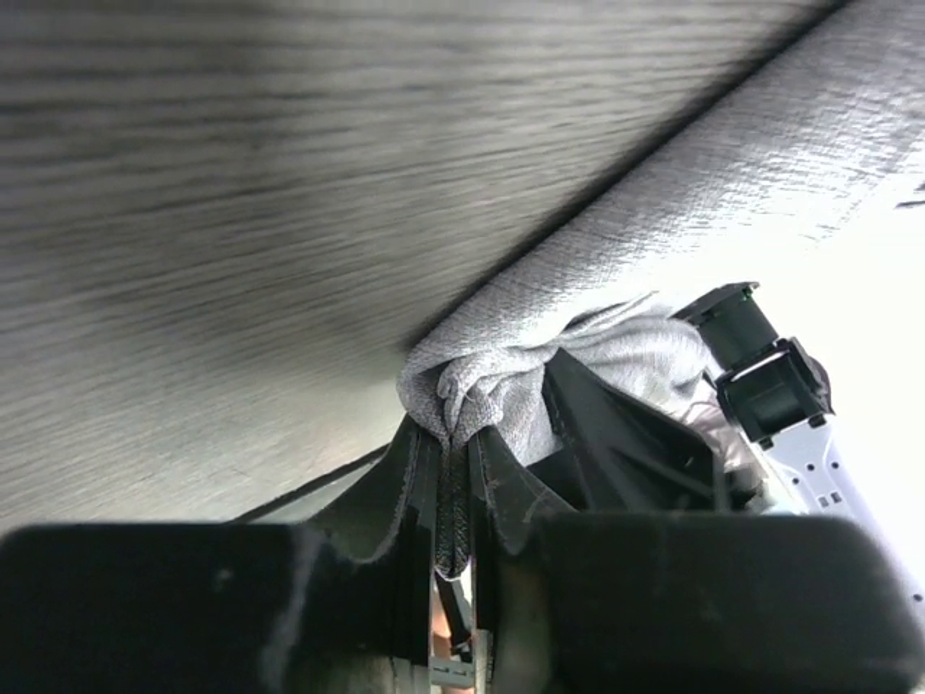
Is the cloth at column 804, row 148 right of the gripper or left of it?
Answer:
right
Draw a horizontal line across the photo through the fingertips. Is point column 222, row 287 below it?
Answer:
no
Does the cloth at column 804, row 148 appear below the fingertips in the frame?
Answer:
no
